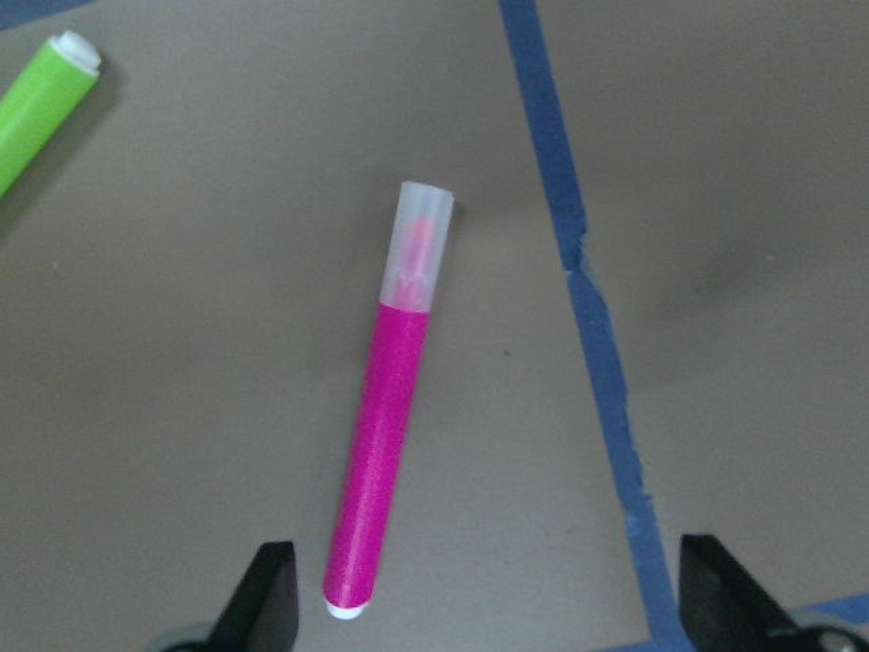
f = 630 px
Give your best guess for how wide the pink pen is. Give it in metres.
0.015

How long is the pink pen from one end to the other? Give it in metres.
0.133

